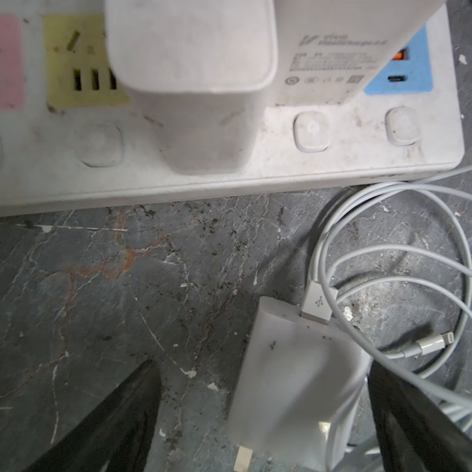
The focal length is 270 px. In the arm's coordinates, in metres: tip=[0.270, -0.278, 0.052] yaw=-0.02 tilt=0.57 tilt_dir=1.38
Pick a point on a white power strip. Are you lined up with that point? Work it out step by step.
White power strip: at (339, 165)
Where the gripper would land: (260, 364)
Offset right in the image ≈ 0.033 m
Offset up in the image ≈ 0.077 m
Image right, in the arm's axes = (cos(yaw), sin(yaw)) = (cos(-0.02), sin(-0.02)) = (1.000, -0.020)
Image up, in the arm's axes = (-sin(yaw), cos(yaw)) = (0.020, 1.000)
Move = offset right × image right + offset up × image up = 0.033 × (1.000, -0.020) + 0.077 × (0.020, 1.000) = (0.035, 0.076) m
Target = tip + move = (0.270, -0.278) + (0.035, 0.076) = (0.305, -0.202) m
Length of the move = √(0.035² + 0.076²) = 0.084 m
Lined up (within 0.02 m)? 0.084 ≥ 0.02, so no
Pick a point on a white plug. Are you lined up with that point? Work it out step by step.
White plug: at (293, 387)
Where the gripper would land: (260, 364)
Offset right in the image ≈ 0.013 m
Offset up in the image ≈ -0.009 m
Image right, in the arm's axes = (cos(yaw), sin(yaw)) = (cos(-0.02), sin(-0.02)) = (1.000, -0.020)
Image up, in the arm's axes = (-sin(yaw), cos(yaw)) = (0.020, 1.000)
Move = offset right × image right + offset up × image up = 0.013 × (1.000, -0.020) + (-0.009) × (0.020, 1.000) = (0.013, -0.009) m
Target = tip + move = (0.270, -0.278) + (0.013, -0.009) = (0.283, -0.287) m
Length of the move = √(0.013² + (-0.009)²) = 0.016 m
Lined up (within 0.02 m)? 0.016 < 0.02, so yes
